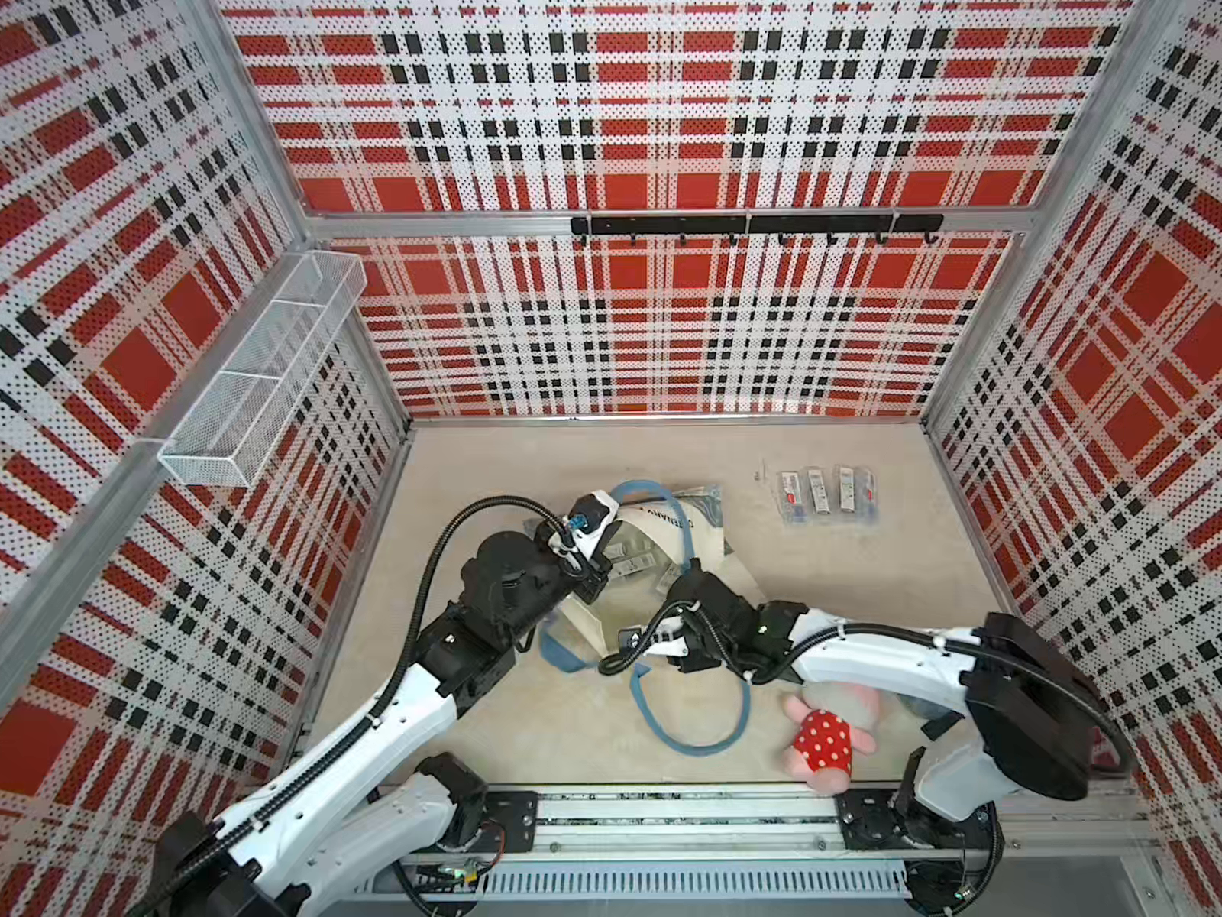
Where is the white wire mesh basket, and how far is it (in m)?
(226, 439), 0.694 m
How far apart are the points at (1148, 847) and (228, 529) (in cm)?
130.5
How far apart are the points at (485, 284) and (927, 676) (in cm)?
92.4
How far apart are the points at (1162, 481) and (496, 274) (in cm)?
104.5
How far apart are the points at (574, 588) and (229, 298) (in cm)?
63.1
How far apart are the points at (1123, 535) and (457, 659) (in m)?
0.89
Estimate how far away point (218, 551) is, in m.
0.75
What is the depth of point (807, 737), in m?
0.77
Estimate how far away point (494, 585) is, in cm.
51.9
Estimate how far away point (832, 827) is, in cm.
76.1
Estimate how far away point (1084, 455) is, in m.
0.85
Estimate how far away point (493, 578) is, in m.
0.52
